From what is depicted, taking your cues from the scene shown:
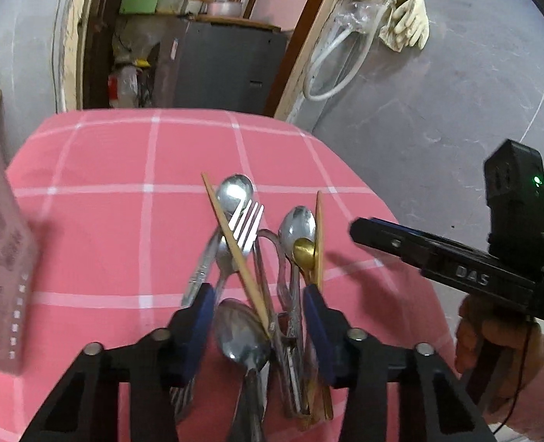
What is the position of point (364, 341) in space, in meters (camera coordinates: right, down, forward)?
(0.034, 0.043, 0.073)

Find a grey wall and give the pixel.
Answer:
(456, 114)

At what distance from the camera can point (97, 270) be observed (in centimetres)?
13.2

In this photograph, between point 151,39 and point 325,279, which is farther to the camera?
point 151,39

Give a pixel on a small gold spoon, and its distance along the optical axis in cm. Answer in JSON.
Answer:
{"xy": [304, 253], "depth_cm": 19.2}

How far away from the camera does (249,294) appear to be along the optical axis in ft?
0.528

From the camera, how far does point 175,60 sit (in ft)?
2.576

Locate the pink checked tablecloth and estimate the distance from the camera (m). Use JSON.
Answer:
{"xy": [108, 199], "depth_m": 0.170}

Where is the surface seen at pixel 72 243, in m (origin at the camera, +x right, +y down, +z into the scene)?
(-0.151, 0.016, 0.134)

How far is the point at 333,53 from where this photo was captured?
2.013 feet

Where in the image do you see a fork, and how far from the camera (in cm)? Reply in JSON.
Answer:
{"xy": [247, 222], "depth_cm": 20.2}

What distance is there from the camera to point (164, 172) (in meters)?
0.209

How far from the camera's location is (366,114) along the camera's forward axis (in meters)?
0.657

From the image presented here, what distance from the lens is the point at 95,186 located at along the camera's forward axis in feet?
0.564

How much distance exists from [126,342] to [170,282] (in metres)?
0.052

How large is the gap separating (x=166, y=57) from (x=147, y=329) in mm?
1244

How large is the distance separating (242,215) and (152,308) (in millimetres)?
108

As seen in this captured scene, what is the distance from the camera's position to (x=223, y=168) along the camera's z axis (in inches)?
9.45

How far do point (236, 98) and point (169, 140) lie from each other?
95.6 centimetres
